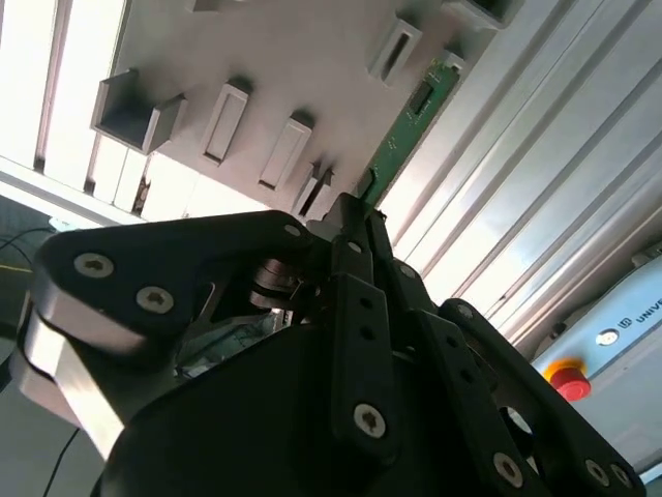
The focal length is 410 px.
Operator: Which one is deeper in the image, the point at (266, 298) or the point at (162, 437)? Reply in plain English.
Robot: Of the two, the point at (162, 437) and the point at (266, 298), the farther is the point at (266, 298).
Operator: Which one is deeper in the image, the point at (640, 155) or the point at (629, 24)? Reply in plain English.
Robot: Of the two, the point at (629, 24) and the point at (640, 155), the farther is the point at (640, 155).
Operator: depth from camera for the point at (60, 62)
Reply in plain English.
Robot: From where the picture was taken, the point at (60, 62) is about 27.9cm away.
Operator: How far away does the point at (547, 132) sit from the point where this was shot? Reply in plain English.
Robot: The point at (547, 132) appears at a camera distance of 28.9cm.
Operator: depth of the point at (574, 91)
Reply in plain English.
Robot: Relative to the camera, the point at (574, 91) sits at a depth of 27.4cm.
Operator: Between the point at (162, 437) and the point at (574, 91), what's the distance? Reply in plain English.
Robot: The direct distance between the point at (162, 437) and the point at (574, 91) works out to 31.6cm.
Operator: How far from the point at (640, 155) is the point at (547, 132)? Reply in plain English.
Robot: From the point at (547, 132) to the point at (640, 155) it is 7.3cm.
